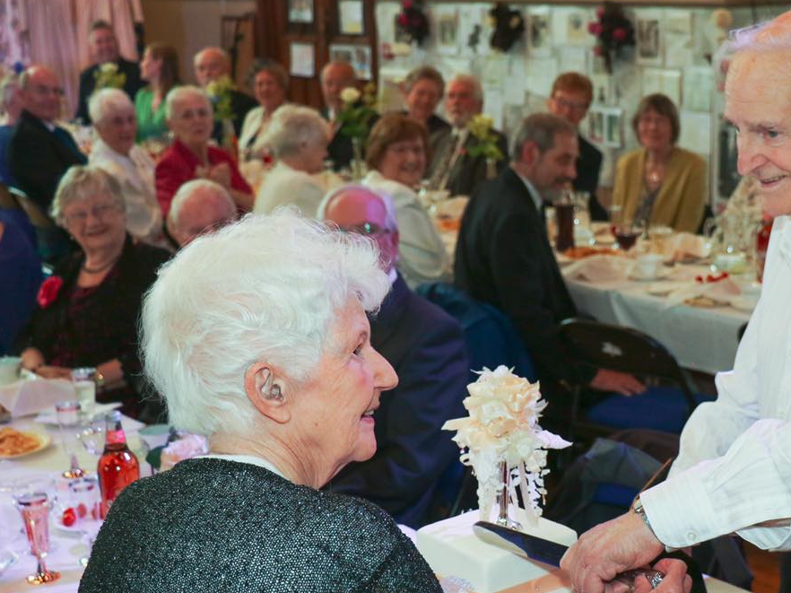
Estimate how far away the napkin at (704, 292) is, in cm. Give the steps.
Edges: (666, 296), (742, 291)
Physical span ≈ 27.9 cm
Span in pixels = √((742 − 666)² + (296 − 291)²) = 76 px
Focal length ≈ 1290 px
Depth = focal length × physical span ÷ span in pixels = 1290 × 27.9 ÷ 76 = 473.6 cm
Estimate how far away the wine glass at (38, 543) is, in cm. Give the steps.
Edges: (31, 491), (45, 583)
Physical span ≈ 17.2 cm
Span in pixels = √((45 − 31)² + (583 − 491)²) = 93 px
Depth = focal length × physical span ÷ span in pixels = 1290 × 17.2 ÷ 93 = 238.6 cm
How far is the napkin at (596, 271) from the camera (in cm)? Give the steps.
Edges: (562, 269), (630, 269)
Physical span ≈ 27.1 cm
Span in pixels = 630 − 562 = 68 px
Depth = focal length × physical span ÷ span in pixels = 1290 × 27.1 ÷ 68 = 514.1 cm
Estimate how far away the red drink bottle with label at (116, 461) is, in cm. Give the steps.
Edges: (113, 416), (103, 518)
Physical span ≈ 20.5 cm
Span in pixels = √((113 − 103)² + (518 − 416)²) = 102 px
Depth = focal length × physical span ÷ span in pixels = 1290 × 20.5 ÷ 102 = 259.3 cm
